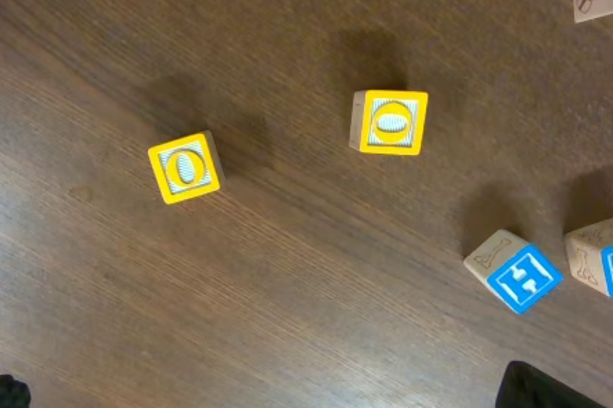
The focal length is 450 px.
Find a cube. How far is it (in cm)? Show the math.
Pixel: (508, 264)
Edges: (492, 291), (535, 248)
Span in pixels = √((535 - 492)² + (291 - 248)²) = 61 px
Real span ≈ 3.1 cm
Depth = focal length × real span / span in pixels = 450 × 3.1 / 61 = 22.9 cm
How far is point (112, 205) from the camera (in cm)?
26.9
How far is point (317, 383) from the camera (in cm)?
29.8
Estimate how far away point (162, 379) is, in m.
0.302
